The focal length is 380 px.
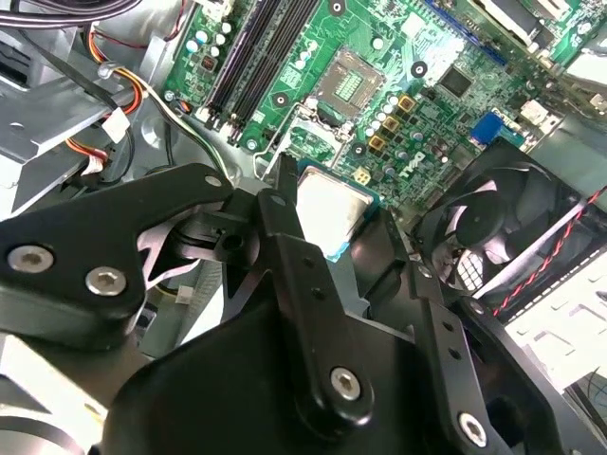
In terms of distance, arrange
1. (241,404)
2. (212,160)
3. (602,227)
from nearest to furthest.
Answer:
1. (241,404)
2. (602,227)
3. (212,160)

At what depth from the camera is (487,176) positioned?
10.10 inches

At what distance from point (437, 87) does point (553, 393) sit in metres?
0.24

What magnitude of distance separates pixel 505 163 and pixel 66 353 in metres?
0.26

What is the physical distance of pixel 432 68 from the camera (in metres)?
0.28

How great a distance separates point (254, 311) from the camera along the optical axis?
7.9cm

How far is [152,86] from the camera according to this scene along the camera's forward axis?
287mm

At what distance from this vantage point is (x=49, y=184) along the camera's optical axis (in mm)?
224

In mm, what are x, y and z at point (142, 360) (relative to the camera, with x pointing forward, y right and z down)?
(68, -29, 25)

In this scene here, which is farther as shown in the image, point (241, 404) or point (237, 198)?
point (237, 198)

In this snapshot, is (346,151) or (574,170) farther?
(346,151)

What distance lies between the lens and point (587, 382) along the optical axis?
1.67 meters

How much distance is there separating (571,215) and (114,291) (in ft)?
0.65

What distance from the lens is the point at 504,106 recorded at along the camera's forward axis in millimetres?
291

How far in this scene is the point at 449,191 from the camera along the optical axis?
0.27 m

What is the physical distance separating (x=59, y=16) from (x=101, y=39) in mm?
83

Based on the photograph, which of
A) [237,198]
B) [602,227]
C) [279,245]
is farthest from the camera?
[602,227]

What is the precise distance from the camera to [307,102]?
0.949ft

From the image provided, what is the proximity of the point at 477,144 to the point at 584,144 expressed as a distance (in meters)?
0.08

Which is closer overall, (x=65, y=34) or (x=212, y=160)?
(x=65, y=34)

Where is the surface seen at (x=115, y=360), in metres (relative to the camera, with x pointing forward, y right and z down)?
(0.065, -0.033, 0.024)

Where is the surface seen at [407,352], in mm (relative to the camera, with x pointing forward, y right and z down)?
(89, 25, 30)

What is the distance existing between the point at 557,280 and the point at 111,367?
0.666ft
